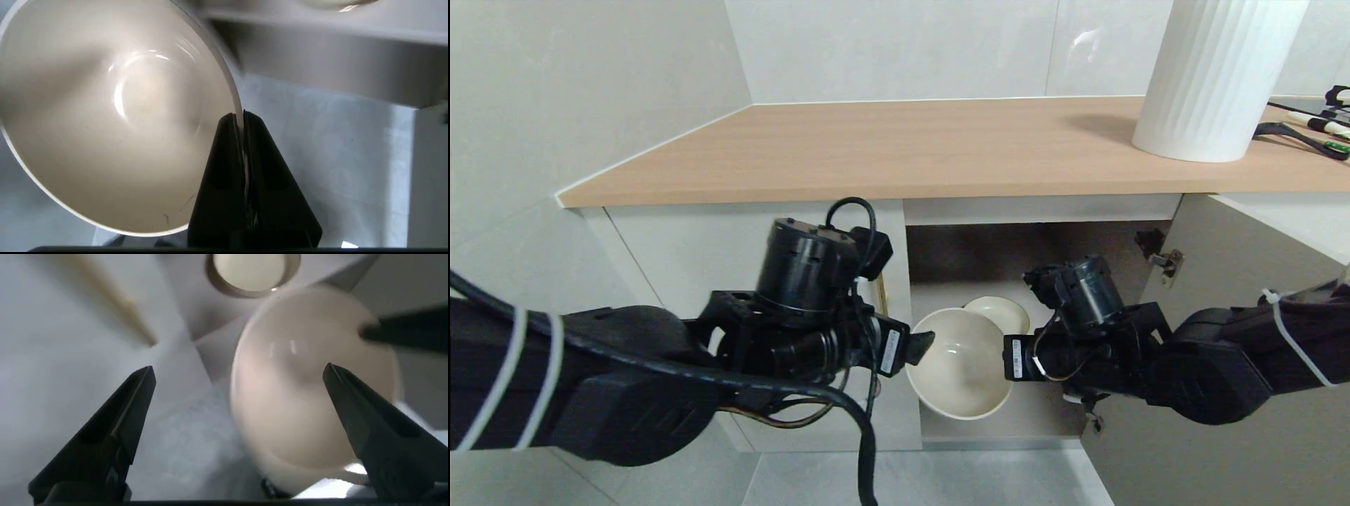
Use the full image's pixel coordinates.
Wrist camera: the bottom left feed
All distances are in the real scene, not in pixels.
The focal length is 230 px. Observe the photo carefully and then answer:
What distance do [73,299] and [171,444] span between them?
60.1 cm

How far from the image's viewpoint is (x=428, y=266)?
0.34 meters

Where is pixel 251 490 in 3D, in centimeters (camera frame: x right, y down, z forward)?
(8.4, 32.7, 69.7)

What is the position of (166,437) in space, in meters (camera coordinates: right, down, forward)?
(-0.178, 0.170, 0.716)

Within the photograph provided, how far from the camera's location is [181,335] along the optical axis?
0.965ft

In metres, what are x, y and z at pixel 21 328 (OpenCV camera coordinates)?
(-0.150, -0.041, 0.167)

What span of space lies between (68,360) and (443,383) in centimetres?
61.9

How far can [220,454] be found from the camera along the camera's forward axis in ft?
2.33

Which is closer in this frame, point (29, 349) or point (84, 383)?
point (29, 349)

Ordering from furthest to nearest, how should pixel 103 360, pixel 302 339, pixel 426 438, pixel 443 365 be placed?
pixel 443 365
pixel 103 360
pixel 302 339
pixel 426 438

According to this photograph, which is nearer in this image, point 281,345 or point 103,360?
point 281,345

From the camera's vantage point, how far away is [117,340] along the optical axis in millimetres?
238

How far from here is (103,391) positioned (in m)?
0.31

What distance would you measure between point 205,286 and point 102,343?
0.21 metres

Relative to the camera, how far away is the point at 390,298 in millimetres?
417

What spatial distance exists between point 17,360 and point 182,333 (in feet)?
0.54

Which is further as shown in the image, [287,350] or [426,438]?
[287,350]

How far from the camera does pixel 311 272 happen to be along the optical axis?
381mm

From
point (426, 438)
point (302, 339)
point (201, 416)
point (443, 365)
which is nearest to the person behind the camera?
point (426, 438)

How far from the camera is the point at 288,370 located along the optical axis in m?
0.17

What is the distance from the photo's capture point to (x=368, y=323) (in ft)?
0.51

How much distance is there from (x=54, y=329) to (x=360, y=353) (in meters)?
0.24
